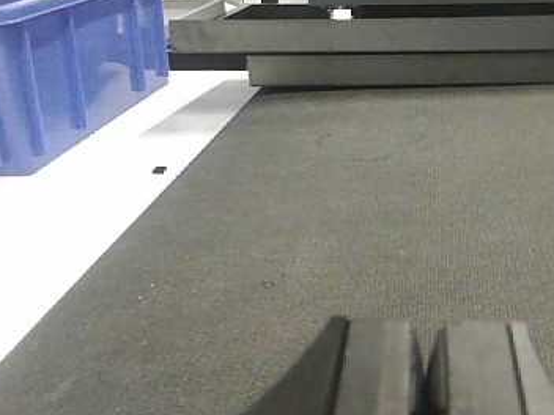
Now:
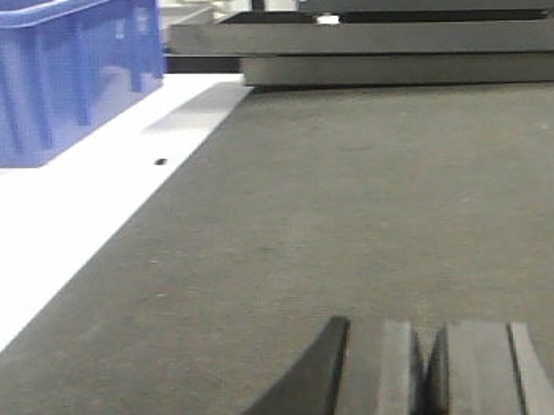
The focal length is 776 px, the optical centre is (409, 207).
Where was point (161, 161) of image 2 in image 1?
[160, 169]
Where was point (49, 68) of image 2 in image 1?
[39, 68]
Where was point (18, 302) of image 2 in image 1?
out of view
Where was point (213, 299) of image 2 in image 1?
[202, 344]
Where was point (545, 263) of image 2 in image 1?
out of view
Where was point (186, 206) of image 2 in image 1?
[180, 225]
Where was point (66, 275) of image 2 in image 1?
[44, 306]
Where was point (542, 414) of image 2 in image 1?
on the gripper
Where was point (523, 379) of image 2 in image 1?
on the gripper
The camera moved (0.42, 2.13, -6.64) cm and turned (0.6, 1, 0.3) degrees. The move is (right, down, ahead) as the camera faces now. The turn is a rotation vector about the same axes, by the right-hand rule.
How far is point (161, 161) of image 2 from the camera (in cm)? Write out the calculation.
Match in image 1: (160, 169)
Lens distortion: small
Corrected for the turn = (160, 169) rotated by (-0.6, -1, -0.3) degrees = (145, 178)
Parallax in y = 178 − 161 = 17 px
Pixels from centre = 178 − 207 = -29 px
Depth = (focal length × move down − pixels from centre × move ahead) ÷ parallax = (776 × 2.13 − (-29) × (-6.64)) ÷ 17 = (1652.88 − 192.56) ÷ 17 = 1460.32 ÷ 17 = 85.9 cm
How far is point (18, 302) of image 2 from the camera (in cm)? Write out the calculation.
Match in image 1: out of view, so can't triangulate
Depth ≈ 52.6 cm
